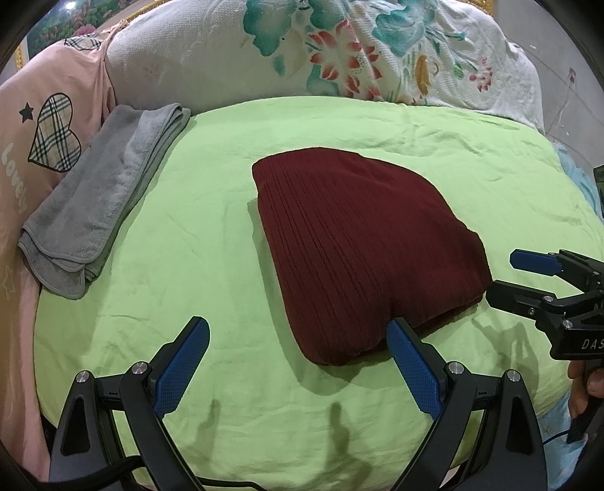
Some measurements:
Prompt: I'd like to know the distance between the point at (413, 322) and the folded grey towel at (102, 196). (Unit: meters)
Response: I'd say 0.498 m.

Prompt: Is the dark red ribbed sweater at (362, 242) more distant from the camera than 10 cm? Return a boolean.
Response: true

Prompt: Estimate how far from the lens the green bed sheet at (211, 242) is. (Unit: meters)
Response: It's about 0.287 m away.

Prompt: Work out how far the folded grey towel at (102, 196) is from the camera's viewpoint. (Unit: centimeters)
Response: 30.6 cm, roughly.

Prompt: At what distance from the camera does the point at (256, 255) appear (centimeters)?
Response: About 27.1 cm.

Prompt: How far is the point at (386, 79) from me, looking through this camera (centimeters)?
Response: About 42.8 cm.

